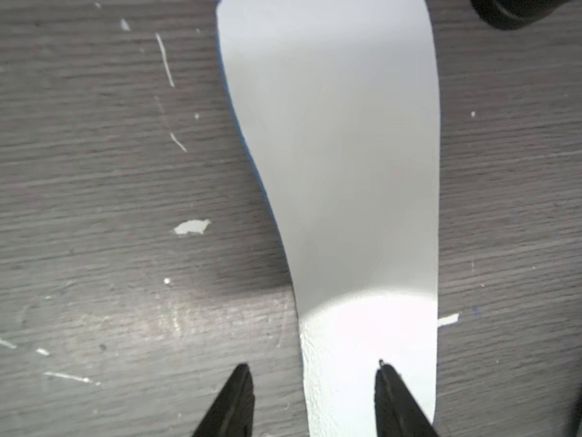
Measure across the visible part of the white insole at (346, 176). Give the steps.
Physical span ≈ 6.5 cm
Edges: (265, 191), (438, 159)
Span in pixels = √((438 − 265)² + (191 − 159)²) = 176 px
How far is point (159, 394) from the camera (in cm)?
13.0
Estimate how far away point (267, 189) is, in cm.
11.7
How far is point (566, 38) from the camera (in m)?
0.14
